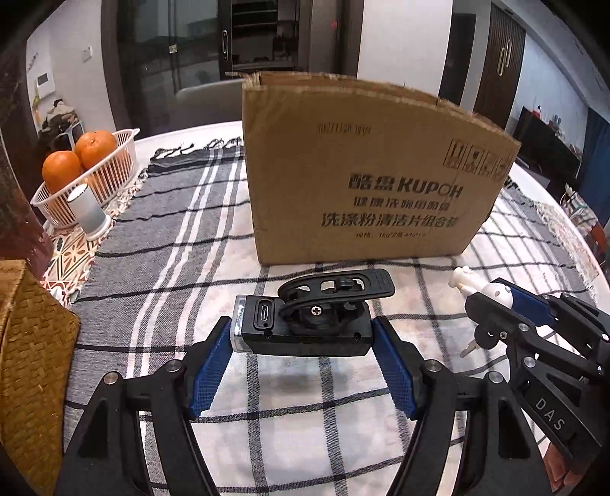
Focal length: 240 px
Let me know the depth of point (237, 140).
410 millimeters, roughly.
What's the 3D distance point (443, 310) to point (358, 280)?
It comes to 147 millimeters.
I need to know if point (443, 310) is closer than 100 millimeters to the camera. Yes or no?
No
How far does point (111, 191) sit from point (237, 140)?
approx 261 millimeters
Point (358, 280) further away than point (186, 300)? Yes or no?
No
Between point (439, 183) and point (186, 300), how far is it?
I'd say 230 millimeters.
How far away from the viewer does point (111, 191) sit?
It's roughly 284 millimeters from the lens.
